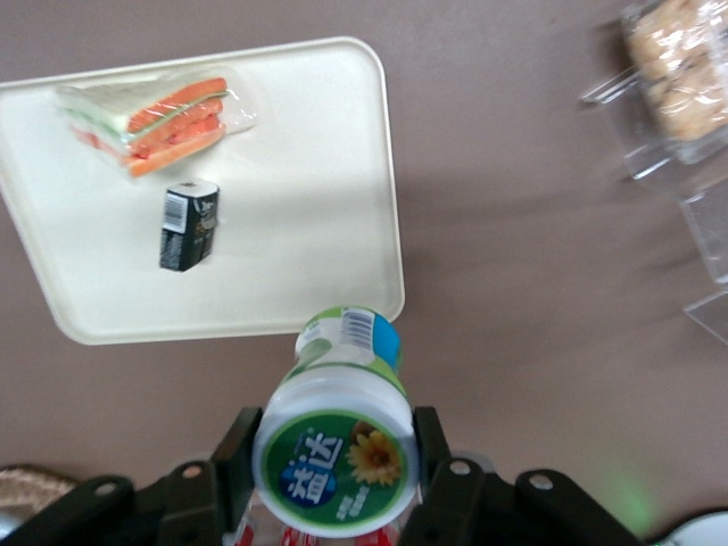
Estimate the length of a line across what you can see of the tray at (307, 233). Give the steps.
Actual size ≈ 27.4 cm
Edge pixels: (182, 59), (218, 335)
Apparent size = √((218 − 182)² + (335 − 59)²) = 278 px
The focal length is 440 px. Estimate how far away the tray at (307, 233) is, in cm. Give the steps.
Distance = focal length × actual size / apparent size = 440 × 27.4 / 278 = 43.4 cm
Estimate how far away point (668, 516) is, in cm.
53.1
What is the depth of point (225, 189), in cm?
41.9
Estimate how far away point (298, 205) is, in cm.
41.9
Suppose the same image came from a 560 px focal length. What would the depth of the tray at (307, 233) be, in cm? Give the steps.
Distance = focal length × actual size / apparent size = 560 × 27.4 / 278 = 55.2 cm
